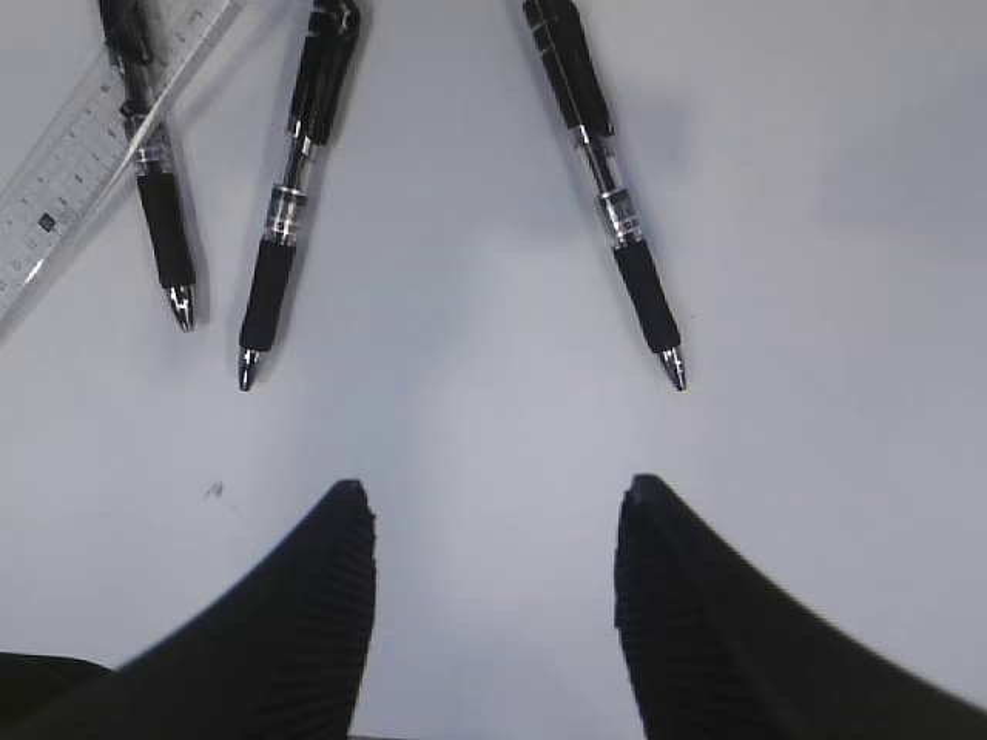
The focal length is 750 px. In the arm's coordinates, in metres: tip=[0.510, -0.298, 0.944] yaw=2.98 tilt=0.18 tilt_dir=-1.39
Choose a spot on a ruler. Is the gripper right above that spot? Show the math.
Ruler: pixel (84, 150)
Where the gripper would land: (507, 306)
Gap right in the picture ≈ -0.142 m
Gap up in the picture ≈ 0.053 m
Picture right, in the arm's axes = (cos(yaw), sin(yaw)) = (cos(2.98), sin(2.98)) = (-0.987, 0.161)
Picture up, in the arm's axes = (-sin(yaw), cos(yaw)) = (-0.161, -0.987)
Move = gap right × picture right + gap up × picture up = -0.142 × (-0.987, 0.161) + 0.053 × (-0.161, -0.987) = (0.132, -0.075) m
New position = tip + move = (0.510, -0.298) + (0.132, -0.075) = (0.642, -0.373) m
Distance to move = √(0.132² + (-0.075)²) = 0.152 m
Lined up (within 0.02 m)? 0.152 ≥ 0.02, so no
